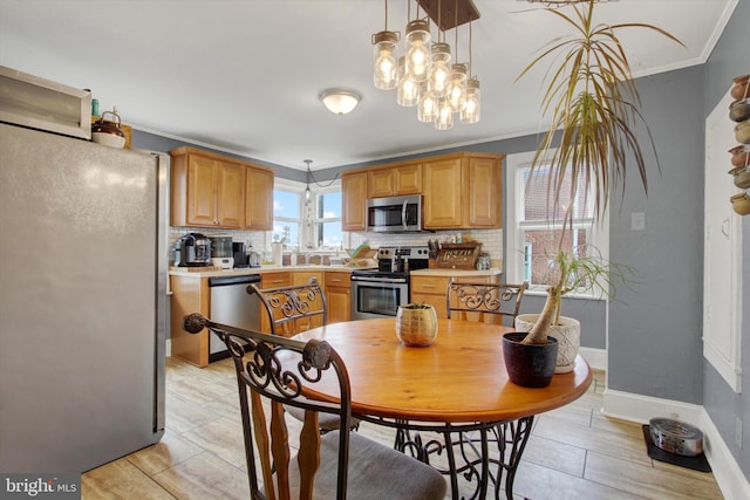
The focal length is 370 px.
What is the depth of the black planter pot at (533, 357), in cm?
98.2
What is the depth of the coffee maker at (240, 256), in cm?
443.8
